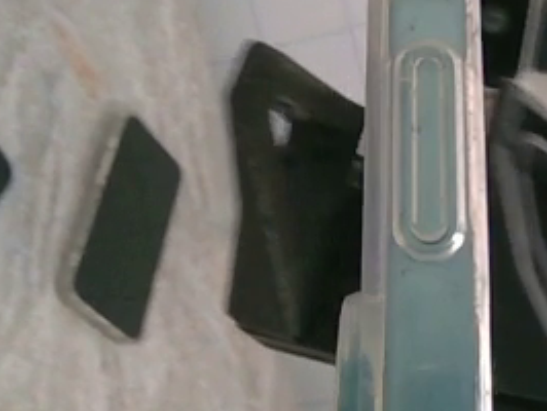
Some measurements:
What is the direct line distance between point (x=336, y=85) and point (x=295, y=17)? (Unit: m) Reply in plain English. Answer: Roughly 0.073 metres.
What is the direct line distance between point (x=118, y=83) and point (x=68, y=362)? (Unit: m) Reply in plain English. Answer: Roughly 0.204 metres.
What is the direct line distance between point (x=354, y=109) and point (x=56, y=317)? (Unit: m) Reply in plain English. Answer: Roughly 0.325 metres.
